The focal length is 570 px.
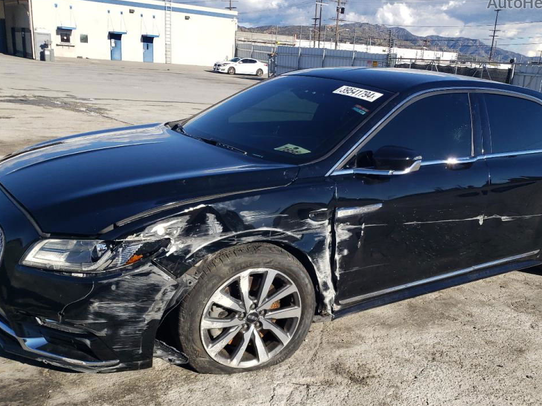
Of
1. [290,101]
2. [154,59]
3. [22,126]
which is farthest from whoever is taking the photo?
[154,59]

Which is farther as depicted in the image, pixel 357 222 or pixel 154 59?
pixel 154 59

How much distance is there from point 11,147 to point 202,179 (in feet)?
23.1

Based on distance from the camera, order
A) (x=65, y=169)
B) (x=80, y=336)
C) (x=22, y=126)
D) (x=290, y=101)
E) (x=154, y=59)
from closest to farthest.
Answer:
(x=80, y=336)
(x=65, y=169)
(x=290, y=101)
(x=22, y=126)
(x=154, y=59)

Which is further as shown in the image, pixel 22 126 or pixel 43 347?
pixel 22 126

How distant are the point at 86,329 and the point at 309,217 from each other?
1.30m

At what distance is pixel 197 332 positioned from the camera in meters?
2.95

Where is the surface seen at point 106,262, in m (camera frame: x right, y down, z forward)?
(-0.77, 0.28, 2.71)

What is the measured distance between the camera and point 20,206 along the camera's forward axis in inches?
116

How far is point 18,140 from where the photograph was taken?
382 inches

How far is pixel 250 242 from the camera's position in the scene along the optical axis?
120 inches

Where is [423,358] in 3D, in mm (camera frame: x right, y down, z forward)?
(967, 989, 3499)

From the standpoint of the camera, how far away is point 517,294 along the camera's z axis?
4.64m

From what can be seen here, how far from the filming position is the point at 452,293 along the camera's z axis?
4597 mm

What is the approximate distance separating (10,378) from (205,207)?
1.38 meters

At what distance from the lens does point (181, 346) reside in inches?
117

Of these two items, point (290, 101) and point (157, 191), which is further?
point (290, 101)

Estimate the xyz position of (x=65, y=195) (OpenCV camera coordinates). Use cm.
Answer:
(-104, -4, 295)

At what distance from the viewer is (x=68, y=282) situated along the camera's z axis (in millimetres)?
2679

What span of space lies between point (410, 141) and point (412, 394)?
1589mm

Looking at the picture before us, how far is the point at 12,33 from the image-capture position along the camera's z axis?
51.3 meters

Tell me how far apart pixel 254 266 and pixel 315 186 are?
59 centimetres

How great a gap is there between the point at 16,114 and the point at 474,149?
11479 millimetres
